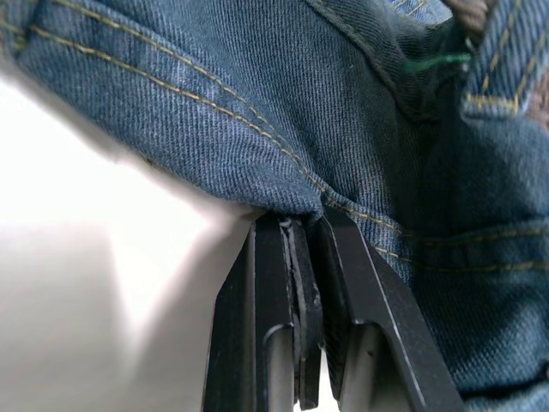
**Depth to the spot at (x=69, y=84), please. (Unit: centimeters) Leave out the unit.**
6.8

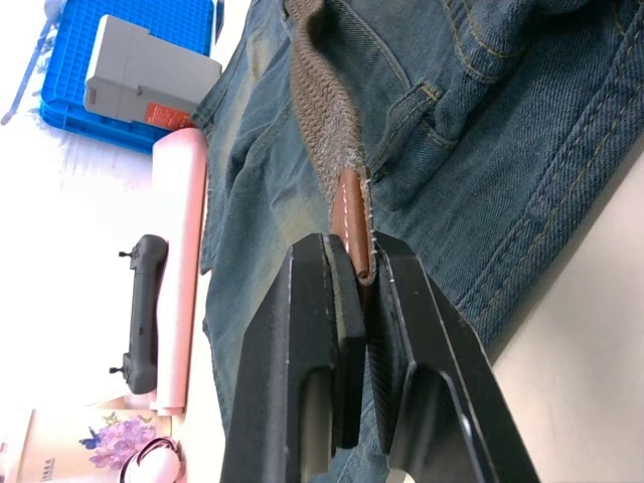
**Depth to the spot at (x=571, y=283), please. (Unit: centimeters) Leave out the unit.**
11.6

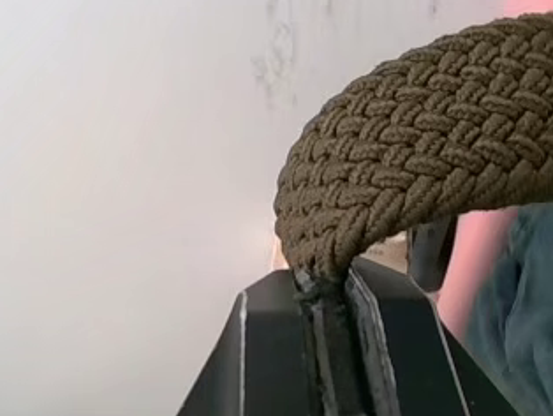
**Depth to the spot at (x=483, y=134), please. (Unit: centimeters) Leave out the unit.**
8.1

